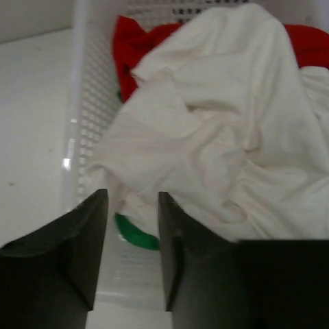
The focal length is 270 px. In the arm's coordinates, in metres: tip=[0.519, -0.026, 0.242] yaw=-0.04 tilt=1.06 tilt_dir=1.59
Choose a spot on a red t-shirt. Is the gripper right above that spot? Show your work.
Red t-shirt: at (136, 37)
Spot straight below the gripper: (150, 206)
Gap right in the picture ≈ -0.019 m
Gap up in the picture ≈ 0.204 m
Picture right, in the arm's axes = (cos(yaw), sin(yaw)) = (cos(-0.04), sin(-0.04)) = (0.999, -0.040)
Picture up, in the arm's axes = (-sin(yaw), cos(yaw)) = (0.040, 0.999)
Move = gap right × picture right + gap up × picture up = -0.019 × (0.999, -0.040) + 0.204 × (0.040, 0.999) = (-0.011, 0.205) m
Target = tip + move = (0.519, -0.026) + (-0.011, 0.205) = (0.508, 0.179) m
Distance to move = √((-0.011)² + 0.205²) = 0.205 m
Lined up (within 0.02 m)? 0.205 ≥ 0.02, so no
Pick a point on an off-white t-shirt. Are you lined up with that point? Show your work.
Off-white t-shirt: at (225, 137)
Spot straight below the gripper: (150, 206)
Gap right in the picture ≈ 0.075 m
Gap up in the picture ≈ 0.068 m
Picture right, in the arm's axes = (cos(yaw), sin(yaw)) = (cos(-0.04), sin(-0.04)) = (0.999, -0.040)
Picture up, in the arm's axes = (-sin(yaw), cos(yaw)) = (0.040, 0.999)
Move = gap right × picture right + gap up × picture up = 0.075 × (0.999, -0.040) + 0.068 × (0.040, 0.999) = (0.078, 0.065) m
Target = tip + move = (0.519, -0.026) + (0.078, 0.065) = (0.597, 0.039) m
Distance to move = √(0.078² + 0.065²) = 0.102 m
Lined up (within 0.02 m)? 0.102 ≥ 0.02, so no
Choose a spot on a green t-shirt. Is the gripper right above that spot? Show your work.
Green t-shirt: at (139, 237)
Spot straight below the gripper: (150, 206)
Gap right in the picture ≈ -0.018 m
Gap up in the picture ≈ -0.036 m
Picture right, in the arm's axes = (cos(yaw), sin(yaw)) = (cos(-0.04), sin(-0.04)) = (0.999, -0.040)
Picture up, in the arm's axes = (-sin(yaw), cos(yaw)) = (0.040, 0.999)
Move = gap right × picture right + gap up × picture up = -0.018 × (0.999, -0.040) + (-0.036) × (0.040, 0.999) = (-0.019, -0.035) m
Target = tip + move = (0.519, -0.026) + (-0.019, -0.035) = (0.500, -0.061) m
Distance to move = √((-0.019)² + (-0.035)²) = 0.040 m
Lined up (within 0.02 m)? 0.040 ≥ 0.02, so no
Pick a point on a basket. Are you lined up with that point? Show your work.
Basket: at (79, 123)
Spot straight below the gripper: (150, 206)
Gap right in the picture ≈ -0.072 m
Gap up in the picture ≈ 0.084 m
Picture right, in the arm's axes = (cos(yaw), sin(yaw)) = (cos(-0.04), sin(-0.04)) = (0.999, -0.040)
Picture up, in the arm's axes = (-sin(yaw), cos(yaw)) = (0.040, 0.999)
Move = gap right × picture right + gap up × picture up = -0.072 × (0.999, -0.040) + 0.084 × (0.040, 0.999) = (-0.069, 0.087) m
Target = tip + move = (0.519, -0.026) + (-0.069, 0.087) = (0.450, 0.061) m
Distance to move = √((-0.069)² + 0.087²) = 0.111 m
Lined up (within 0.02 m)? 0.111 ≥ 0.02, so no
